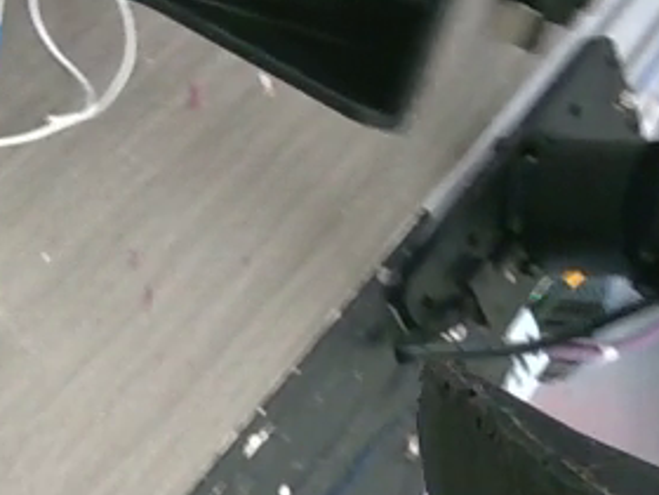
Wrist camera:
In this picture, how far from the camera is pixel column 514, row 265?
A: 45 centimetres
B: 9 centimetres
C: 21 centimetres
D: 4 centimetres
A
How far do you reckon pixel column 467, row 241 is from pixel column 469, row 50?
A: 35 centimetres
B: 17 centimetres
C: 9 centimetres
C
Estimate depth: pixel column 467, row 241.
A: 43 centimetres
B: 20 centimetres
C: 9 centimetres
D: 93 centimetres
A
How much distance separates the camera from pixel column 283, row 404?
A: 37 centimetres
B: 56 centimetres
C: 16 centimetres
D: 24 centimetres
A
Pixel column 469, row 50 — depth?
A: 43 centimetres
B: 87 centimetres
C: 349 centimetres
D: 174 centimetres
A
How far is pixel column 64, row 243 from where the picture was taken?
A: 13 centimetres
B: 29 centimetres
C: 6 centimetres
B
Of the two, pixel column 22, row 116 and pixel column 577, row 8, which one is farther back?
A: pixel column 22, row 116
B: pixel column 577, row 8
A
